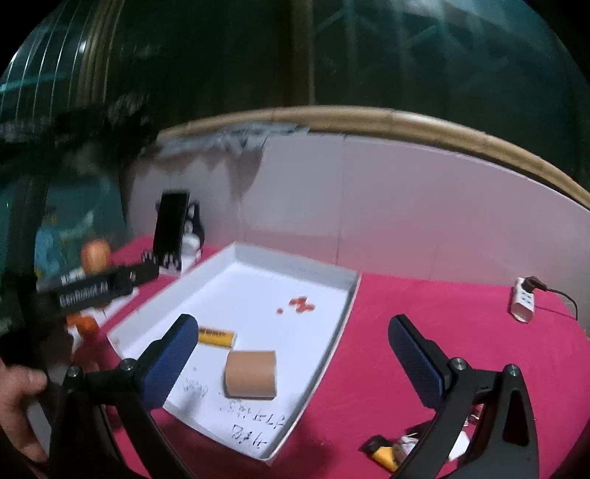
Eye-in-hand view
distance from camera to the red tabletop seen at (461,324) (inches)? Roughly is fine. 11 inches.
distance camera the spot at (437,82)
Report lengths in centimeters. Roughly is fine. 37 centimeters.
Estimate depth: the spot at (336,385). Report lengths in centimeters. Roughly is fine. 22 centimeters.
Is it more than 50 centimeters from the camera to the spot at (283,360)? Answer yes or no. No.
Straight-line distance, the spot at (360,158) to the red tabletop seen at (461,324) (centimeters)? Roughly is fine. 32 centimeters.
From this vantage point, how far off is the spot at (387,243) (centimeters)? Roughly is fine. 39 centimeters.
